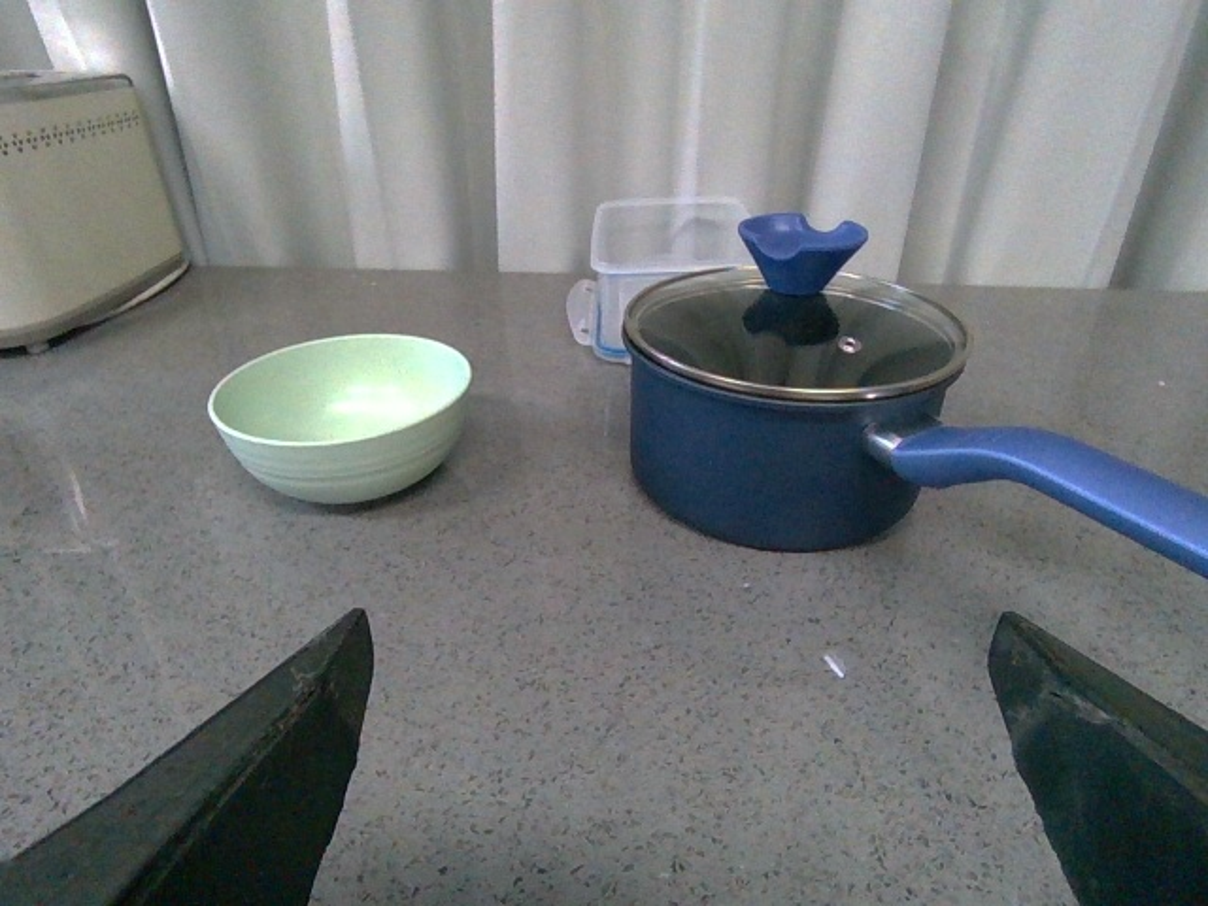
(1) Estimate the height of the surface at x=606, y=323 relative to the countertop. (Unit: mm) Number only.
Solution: 26
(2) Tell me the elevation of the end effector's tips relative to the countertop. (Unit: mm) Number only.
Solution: 152
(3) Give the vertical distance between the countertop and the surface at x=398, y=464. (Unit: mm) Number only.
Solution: 32
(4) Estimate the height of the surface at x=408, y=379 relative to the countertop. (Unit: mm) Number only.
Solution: 32
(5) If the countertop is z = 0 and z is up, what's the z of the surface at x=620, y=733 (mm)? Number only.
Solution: 0
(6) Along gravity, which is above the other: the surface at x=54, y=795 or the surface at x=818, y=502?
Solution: surface at x=818, y=502
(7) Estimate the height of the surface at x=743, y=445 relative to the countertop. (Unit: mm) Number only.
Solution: 60
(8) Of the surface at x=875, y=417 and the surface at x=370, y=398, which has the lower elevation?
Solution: surface at x=370, y=398
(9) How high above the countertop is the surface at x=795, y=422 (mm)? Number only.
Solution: 75
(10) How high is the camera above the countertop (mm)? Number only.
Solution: 223
